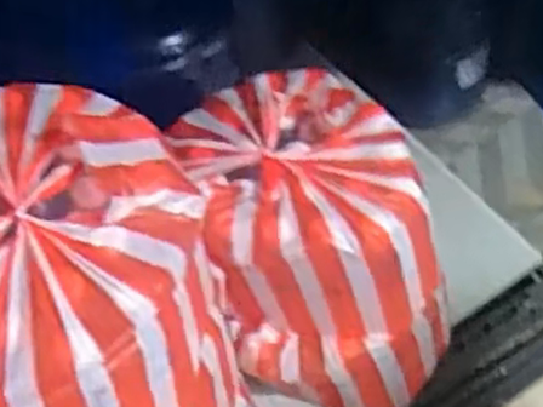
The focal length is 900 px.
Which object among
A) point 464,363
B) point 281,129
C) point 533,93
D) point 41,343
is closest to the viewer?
point 41,343

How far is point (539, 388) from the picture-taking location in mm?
1391

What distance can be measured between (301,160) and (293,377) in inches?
10.90

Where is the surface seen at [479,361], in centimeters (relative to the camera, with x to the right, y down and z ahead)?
(31.4, 23.9, 133.3)

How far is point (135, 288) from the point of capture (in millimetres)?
755

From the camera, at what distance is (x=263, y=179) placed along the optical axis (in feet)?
3.32

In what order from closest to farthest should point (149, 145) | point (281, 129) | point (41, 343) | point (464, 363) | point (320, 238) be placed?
point (41, 343) < point (149, 145) < point (320, 238) < point (281, 129) < point (464, 363)

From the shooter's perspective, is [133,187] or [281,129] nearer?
[133,187]

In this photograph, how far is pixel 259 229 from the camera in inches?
38.37

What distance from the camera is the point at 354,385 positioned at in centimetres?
117.3

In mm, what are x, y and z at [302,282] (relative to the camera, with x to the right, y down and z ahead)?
(36, 91, 1022)

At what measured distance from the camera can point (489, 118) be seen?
1647 mm

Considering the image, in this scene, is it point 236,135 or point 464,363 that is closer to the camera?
point 236,135

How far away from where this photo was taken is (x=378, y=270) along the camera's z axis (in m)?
0.99

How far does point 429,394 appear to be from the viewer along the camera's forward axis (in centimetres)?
133.0

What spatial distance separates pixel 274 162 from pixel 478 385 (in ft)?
1.88

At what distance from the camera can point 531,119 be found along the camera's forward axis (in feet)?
5.44

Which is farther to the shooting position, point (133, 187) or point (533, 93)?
point (533, 93)

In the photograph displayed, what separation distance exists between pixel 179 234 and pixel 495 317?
25.74 inches

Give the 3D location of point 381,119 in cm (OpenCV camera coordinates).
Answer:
(13.0, -9.9, 105.8)

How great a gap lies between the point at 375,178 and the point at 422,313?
0.638ft

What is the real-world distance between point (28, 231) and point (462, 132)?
106.5cm

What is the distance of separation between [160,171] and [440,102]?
38.06 inches
